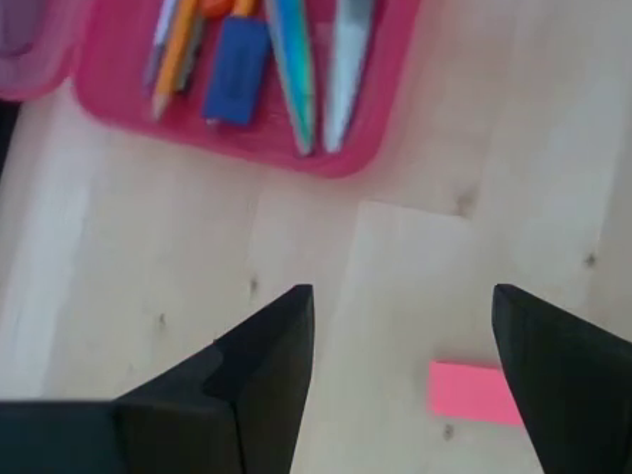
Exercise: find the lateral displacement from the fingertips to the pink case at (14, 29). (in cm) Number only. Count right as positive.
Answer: -19.3
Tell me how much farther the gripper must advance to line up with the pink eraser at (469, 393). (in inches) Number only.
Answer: 1.7
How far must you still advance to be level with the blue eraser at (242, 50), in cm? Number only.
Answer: 12.3
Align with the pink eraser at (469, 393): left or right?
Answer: right
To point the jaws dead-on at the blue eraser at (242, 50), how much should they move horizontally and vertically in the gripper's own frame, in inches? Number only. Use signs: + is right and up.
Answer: (-2.6, 2.3)
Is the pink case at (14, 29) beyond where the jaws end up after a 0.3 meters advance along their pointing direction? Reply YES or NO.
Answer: NO.
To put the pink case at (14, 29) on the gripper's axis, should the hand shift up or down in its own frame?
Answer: up
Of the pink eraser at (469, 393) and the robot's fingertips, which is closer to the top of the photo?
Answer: The robot's fingertips.
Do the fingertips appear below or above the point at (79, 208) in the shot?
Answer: Below.
